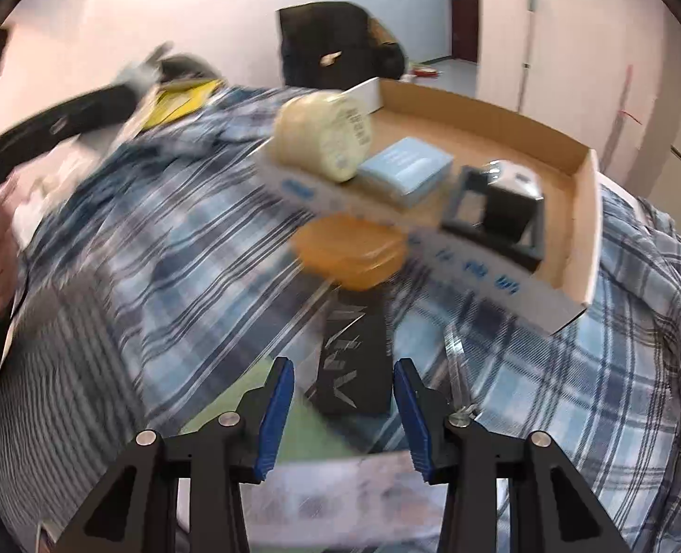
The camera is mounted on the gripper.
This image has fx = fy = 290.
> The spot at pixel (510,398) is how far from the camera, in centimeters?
I'd estimate 11.7 cm.
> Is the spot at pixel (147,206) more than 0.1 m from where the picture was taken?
yes
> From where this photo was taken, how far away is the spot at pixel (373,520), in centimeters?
7.7 cm, roughly.
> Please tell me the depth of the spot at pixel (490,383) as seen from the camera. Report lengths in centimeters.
12.4 cm.
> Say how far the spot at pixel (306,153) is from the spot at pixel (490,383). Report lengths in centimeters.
17.0 cm or so.
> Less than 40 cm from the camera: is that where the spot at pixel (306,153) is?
yes
